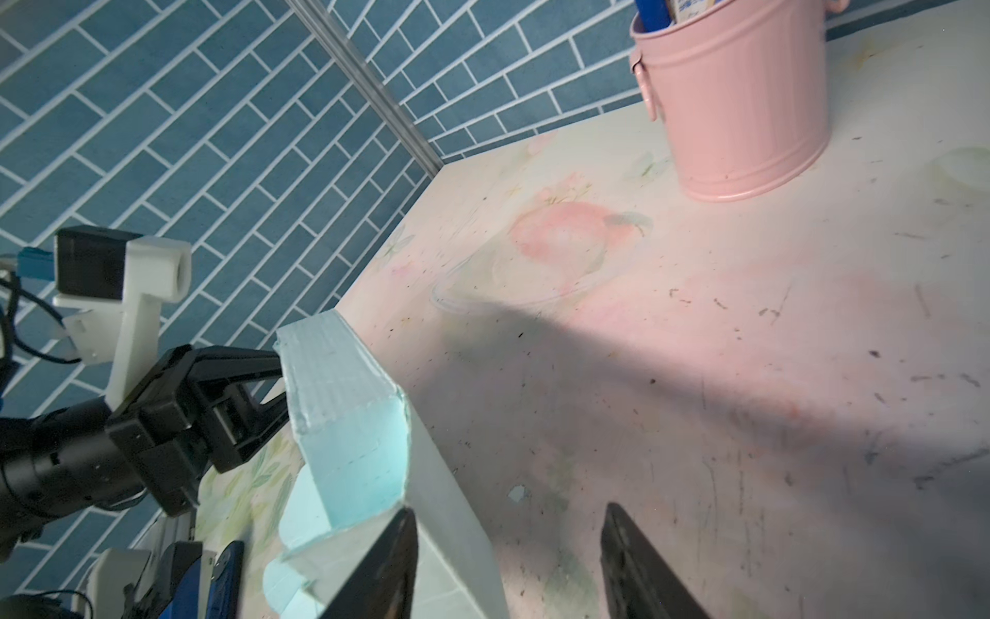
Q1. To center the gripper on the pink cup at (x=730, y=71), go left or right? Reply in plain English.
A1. Horizontally, the pink cup at (x=730, y=71) is offset from the gripper to the right.

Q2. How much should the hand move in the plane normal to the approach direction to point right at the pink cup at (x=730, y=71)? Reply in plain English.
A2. In the gripper frame, pointing the fingers straight at the pink cup at (x=730, y=71) calls for a shift of 129 mm right and 117 mm up.

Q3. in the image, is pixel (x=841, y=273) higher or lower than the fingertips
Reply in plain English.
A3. In the image, pixel (x=841, y=273) appears higher than the fingertips.

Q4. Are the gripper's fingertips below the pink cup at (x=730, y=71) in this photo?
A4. Yes.

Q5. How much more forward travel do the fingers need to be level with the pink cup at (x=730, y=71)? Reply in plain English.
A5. Measured along the approach axis, the fingertips are short of the pink cup at (x=730, y=71) by 169 mm.

